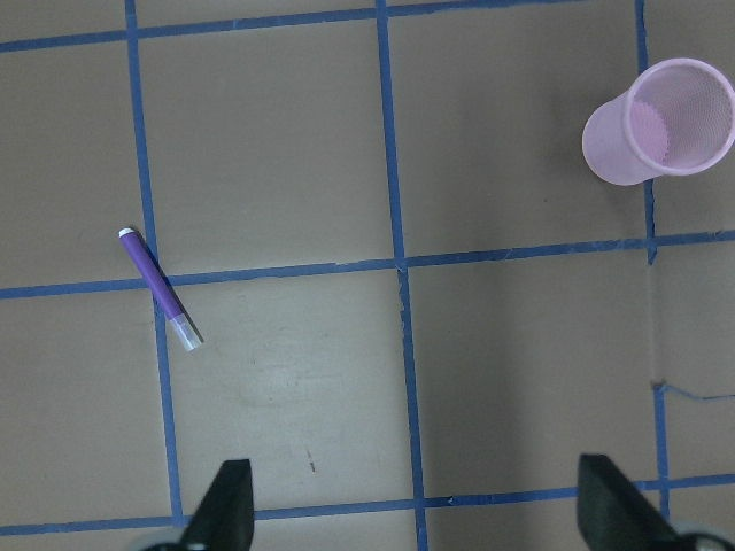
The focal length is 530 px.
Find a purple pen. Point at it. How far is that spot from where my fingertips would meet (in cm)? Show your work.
Where the fingertips would meet: at (411, 468), depth: about 16.0 cm
Purple pen: at (131, 240), depth: about 51.8 cm
Forward = object depth - fingertip depth = 51.8 - 16.0 = 35.8 cm
Right of the fingertips: about -24.5 cm
Down from the fingertips: about -9.4 cm
Straight-line distance = sqrt(forward^2 + right^2 + down^2) = sqrt(35.8^2 + (-24.5)^2 + (-9.4)^2) = 44.4 cm
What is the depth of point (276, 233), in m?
0.522
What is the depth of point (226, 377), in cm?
53.1
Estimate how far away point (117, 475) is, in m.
0.537
